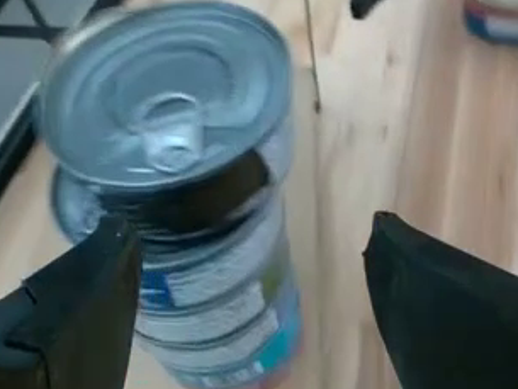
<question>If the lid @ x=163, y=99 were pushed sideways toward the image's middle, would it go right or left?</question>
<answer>Right</answer>
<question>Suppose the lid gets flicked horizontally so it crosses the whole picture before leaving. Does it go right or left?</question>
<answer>Right</answer>
